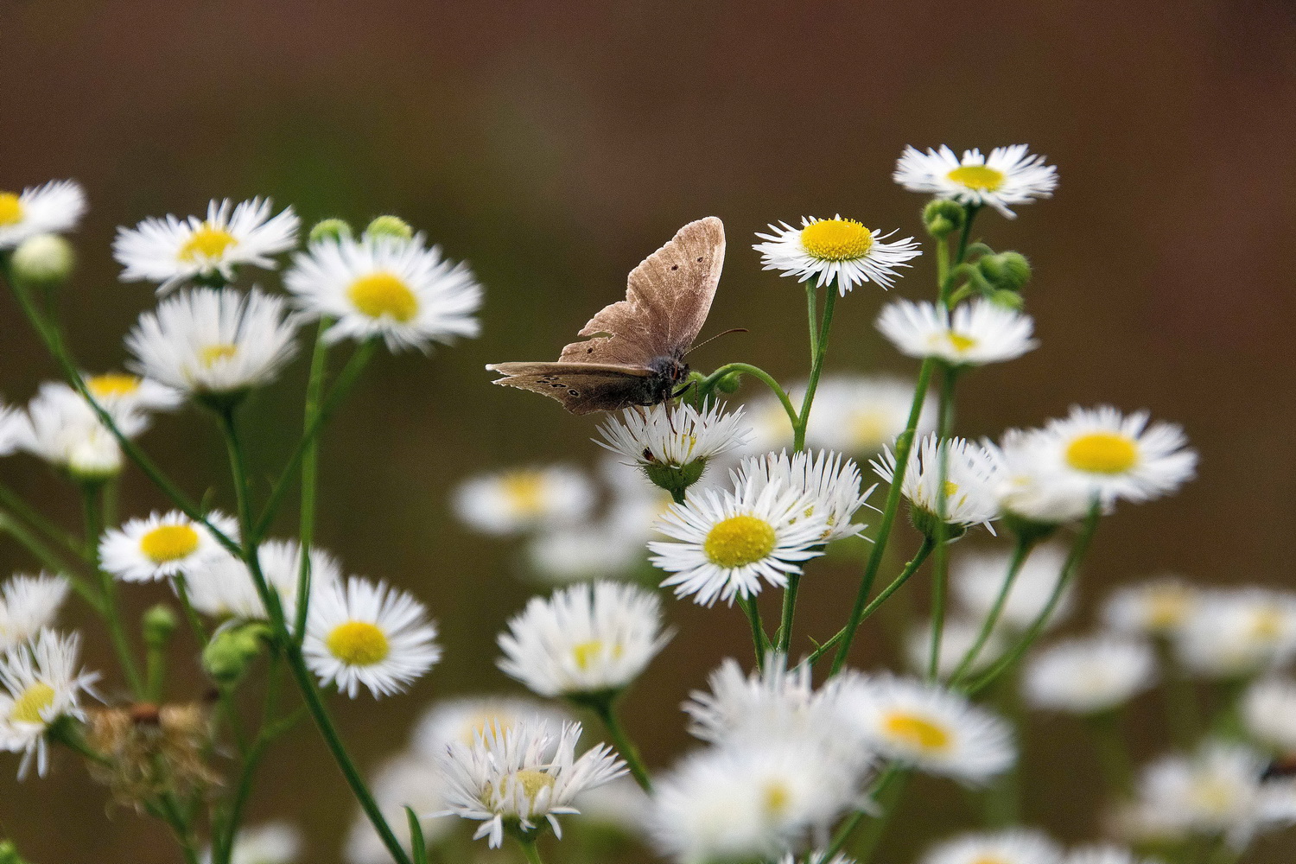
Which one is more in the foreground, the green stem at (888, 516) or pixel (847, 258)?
The green stem at (888, 516)
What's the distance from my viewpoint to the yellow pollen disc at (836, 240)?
Approx. 16.9 cm
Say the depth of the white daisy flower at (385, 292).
Approx. 14.5 cm
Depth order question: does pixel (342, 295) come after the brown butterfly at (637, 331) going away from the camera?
No
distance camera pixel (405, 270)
Approx. 14.7 cm
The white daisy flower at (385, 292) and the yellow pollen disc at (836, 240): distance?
Approx. 5.5 cm
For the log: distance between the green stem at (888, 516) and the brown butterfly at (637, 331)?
Approx. 6.2 cm
